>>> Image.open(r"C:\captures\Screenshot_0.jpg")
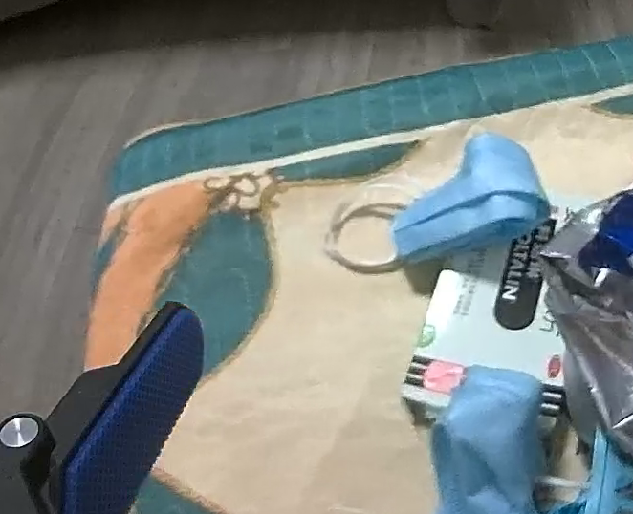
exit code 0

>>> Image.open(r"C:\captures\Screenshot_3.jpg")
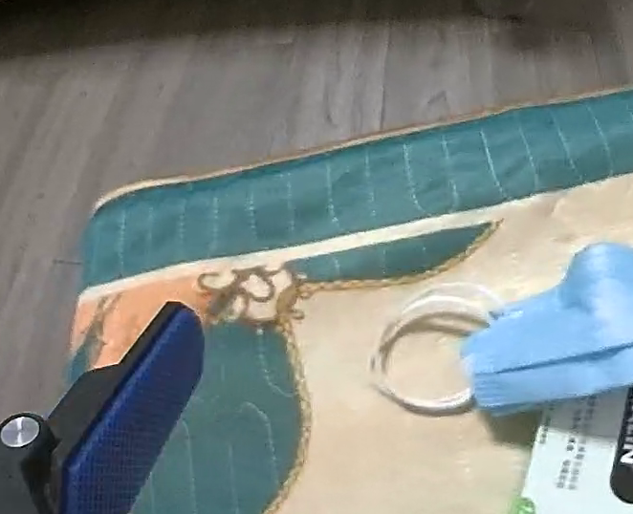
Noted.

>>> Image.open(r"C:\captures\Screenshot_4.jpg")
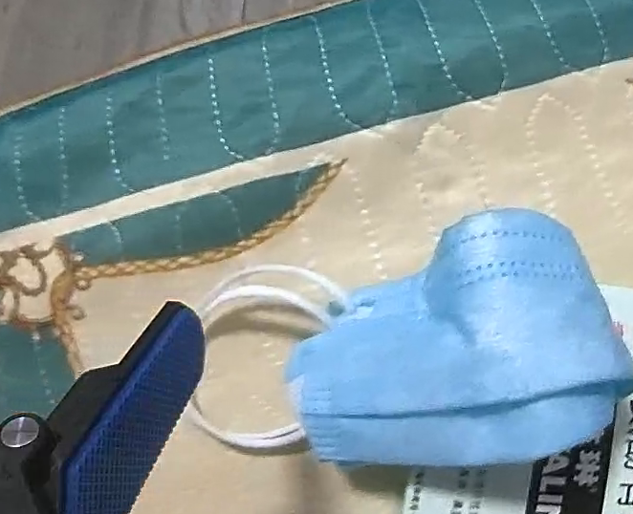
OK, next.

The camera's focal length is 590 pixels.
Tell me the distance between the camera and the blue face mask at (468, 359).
~115 mm
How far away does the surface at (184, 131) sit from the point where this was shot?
~188 mm
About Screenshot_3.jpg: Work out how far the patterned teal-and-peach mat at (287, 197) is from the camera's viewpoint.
~284 mm
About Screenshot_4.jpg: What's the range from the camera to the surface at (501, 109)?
~176 mm
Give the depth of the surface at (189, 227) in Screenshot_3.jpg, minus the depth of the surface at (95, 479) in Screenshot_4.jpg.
211 mm
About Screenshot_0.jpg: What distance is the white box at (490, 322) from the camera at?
~268 mm
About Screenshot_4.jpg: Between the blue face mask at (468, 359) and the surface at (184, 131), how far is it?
~120 mm
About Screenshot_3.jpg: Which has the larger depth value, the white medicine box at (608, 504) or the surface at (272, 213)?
The surface at (272, 213)
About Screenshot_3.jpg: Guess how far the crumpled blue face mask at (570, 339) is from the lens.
~184 mm
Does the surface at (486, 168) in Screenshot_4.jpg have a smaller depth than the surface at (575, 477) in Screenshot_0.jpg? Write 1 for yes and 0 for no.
1
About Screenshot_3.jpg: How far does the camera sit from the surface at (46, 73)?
~792 mm
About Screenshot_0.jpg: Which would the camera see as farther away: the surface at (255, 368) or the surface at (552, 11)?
The surface at (552, 11)
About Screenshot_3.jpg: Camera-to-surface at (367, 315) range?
~255 mm
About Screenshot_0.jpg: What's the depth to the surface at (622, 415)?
~187 mm
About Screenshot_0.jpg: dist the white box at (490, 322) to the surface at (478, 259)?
~35 mm
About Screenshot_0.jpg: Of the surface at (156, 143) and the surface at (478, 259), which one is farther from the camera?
The surface at (156, 143)
